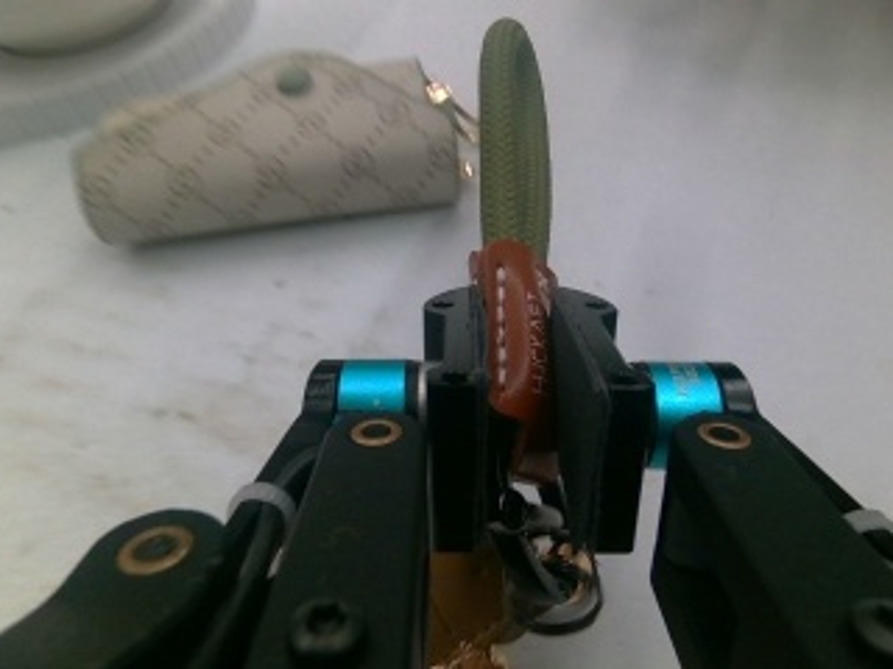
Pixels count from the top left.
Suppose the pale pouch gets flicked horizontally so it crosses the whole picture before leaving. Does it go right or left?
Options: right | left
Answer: right
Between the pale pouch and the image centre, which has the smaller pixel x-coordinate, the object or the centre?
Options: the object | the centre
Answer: the object
